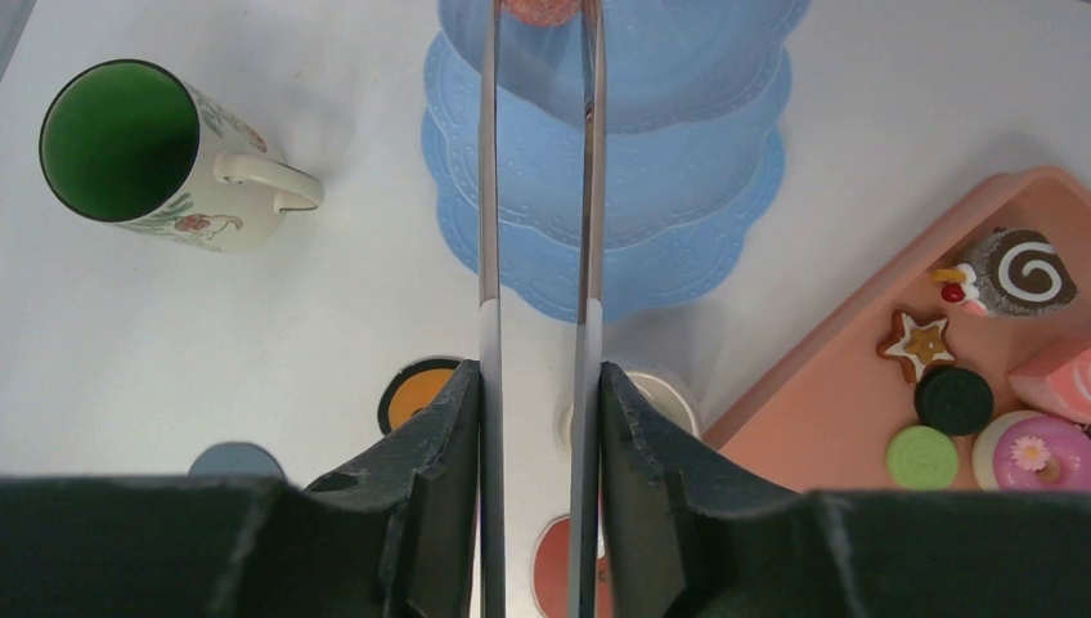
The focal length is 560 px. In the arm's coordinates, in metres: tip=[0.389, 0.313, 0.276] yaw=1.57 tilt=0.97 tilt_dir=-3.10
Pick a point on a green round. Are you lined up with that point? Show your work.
Green round: at (921, 456)
Where the gripper would land, going straight down: (570, 358)
Gap right in the image ~ 0.238 m
Gap up in the image ~ -0.067 m
Image right, in the arm's axes = (cos(yaw), sin(yaw)) = (cos(1.57), sin(1.57)) = (0.001, 1.000)
Image up, in the arm's axes = (-sin(yaw), cos(yaw)) = (-1.000, 0.001)
Move = gap right * image right + gap up * image up = 0.238 * (0.001, 1.000) + (-0.067) * (-1.000, 0.001) = (0.067, 0.238) m
New position = tip + move = (0.389, 0.313) + (0.067, 0.238) = (0.456, 0.551) m
Length of the move = sqrt(0.067**2 + 0.238**2) = 0.247 m
Lined up (within 0.02 m)? 0.247 >= 0.02, so no
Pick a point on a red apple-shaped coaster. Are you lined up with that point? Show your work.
Red apple-shaped coaster: at (551, 552)
Where the gripper would land, going straight down: (570, 358)
Gap right in the image ~ -0.015 m
Gap up in the image ~ -0.142 m
Image right, in the arm's axes = (cos(yaw), sin(yaw)) = (cos(1.57), sin(1.57)) = (0.001, 1.000)
Image up, in the arm's axes = (-sin(yaw), cos(yaw)) = (-1.000, 0.001)
Move = gap right * image right + gap up * image up = -0.015 * (0.001, 1.000) + (-0.142) * (-1.000, 0.001) = (0.142, -0.015) m
New position = tip + move = (0.389, 0.313) + (0.142, -0.015) = (0.531, 0.298) m
Length of the move = sqrt(0.142**2 + (-0.015)**2) = 0.143 m
Lined up (within 0.02 m)? 0.143 >= 0.02, so no
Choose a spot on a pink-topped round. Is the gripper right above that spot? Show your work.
Pink-topped round: at (1032, 449)
Where the gripper would land, going straight down: (570, 358)
Gap right in the image ~ 0.289 m
Gap up in the image ~ -0.058 m
Image right, in the arm's axes = (cos(yaw), sin(yaw)) = (cos(1.57), sin(1.57)) = (0.001, 1.000)
Image up, in the arm's axes = (-sin(yaw), cos(yaw)) = (-1.000, 0.001)
Move = gap right * image right + gap up * image up = 0.289 * (0.001, 1.000) + (-0.058) * (-1.000, 0.001) = (0.058, 0.289) m
New position = tip + move = (0.389, 0.313) + (0.058, 0.289) = (0.447, 0.602) m
Length of the move = sqrt(0.058**2 + 0.289**2) = 0.295 m
Lined up (within 0.02 m)? 0.295 >= 0.02, so no
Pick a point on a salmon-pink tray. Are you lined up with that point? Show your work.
Salmon-pink tray: at (812, 424)
Where the gripper would land, going straight down: (570, 358)
Gap right in the image ~ 0.169 m
Gap up in the image ~ -0.047 m
Image right, in the arm's axes = (cos(yaw), sin(yaw)) = (cos(1.57), sin(1.57)) = (0.001, 1.000)
Image up, in the arm's axes = (-sin(yaw), cos(yaw)) = (-1.000, 0.001)
Move = gap right * image right + gap up * image up = 0.169 * (0.001, 1.000) + (-0.047) * (-1.000, 0.001) = (0.047, 0.169) m
New position = tip + move = (0.389, 0.313) + (0.047, 0.169) = (0.436, 0.482) m
Length of the move = sqrt(0.047**2 + 0.169**2) = 0.175 m
Lined up (within 0.02 m)? 0.175 >= 0.02, so no
